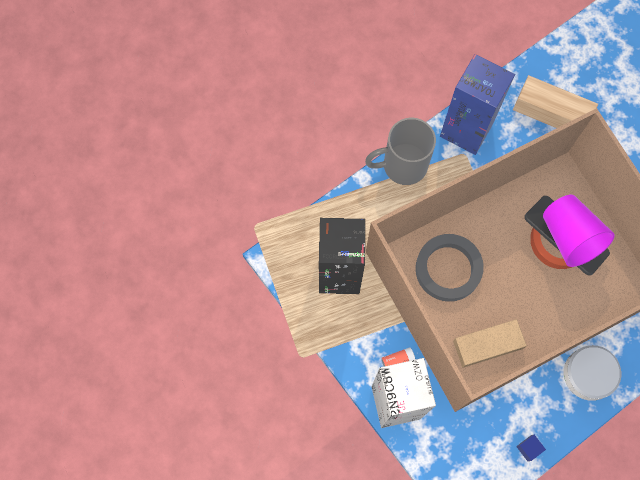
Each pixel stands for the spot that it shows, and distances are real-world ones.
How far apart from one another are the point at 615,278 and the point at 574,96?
31.6cm

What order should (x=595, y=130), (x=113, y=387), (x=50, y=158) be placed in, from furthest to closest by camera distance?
(x=50, y=158), (x=113, y=387), (x=595, y=130)

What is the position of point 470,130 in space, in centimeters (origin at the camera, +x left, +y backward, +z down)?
(-24.8, -154.3, -18.0)

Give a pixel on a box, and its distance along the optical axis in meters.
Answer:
[476,103], 1.448 meters

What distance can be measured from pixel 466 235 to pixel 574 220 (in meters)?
0.192

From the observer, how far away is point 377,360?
59.96 inches

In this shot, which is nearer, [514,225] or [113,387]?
[514,225]

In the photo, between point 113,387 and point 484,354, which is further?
point 113,387

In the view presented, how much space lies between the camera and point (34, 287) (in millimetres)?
2396

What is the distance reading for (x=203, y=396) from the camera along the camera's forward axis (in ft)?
7.613

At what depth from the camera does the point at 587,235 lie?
1.436m

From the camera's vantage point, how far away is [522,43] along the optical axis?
2.584 meters

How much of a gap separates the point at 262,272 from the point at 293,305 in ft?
0.252

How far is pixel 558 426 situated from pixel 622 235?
33.9 cm

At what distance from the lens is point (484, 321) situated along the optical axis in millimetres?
1536

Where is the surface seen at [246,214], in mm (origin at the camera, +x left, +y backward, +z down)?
(192, -2450, -67)

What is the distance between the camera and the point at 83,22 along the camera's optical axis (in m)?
2.603

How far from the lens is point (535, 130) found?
1633mm
